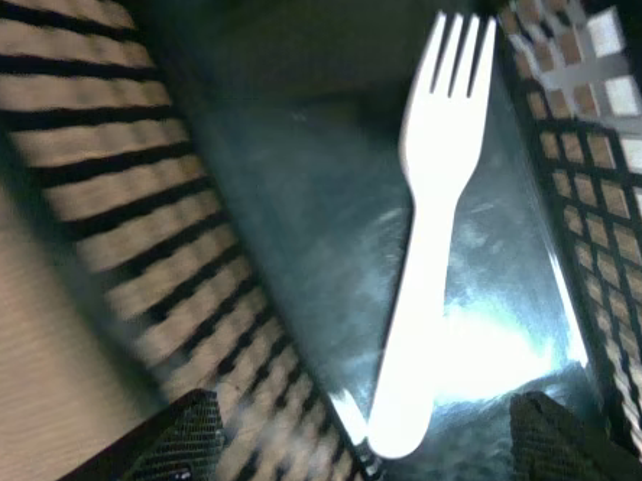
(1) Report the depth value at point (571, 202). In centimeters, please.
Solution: Looks like 14.0 cm.
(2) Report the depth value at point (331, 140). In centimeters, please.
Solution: Looks like 16.8 cm.
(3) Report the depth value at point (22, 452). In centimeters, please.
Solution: Looks like 23.5 cm.
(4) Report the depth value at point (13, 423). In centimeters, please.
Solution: Looks like 23.1 cm.
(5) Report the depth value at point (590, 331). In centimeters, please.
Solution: Looks like 16.6 cm.
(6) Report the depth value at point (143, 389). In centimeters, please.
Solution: Looks like 10.8 cm.
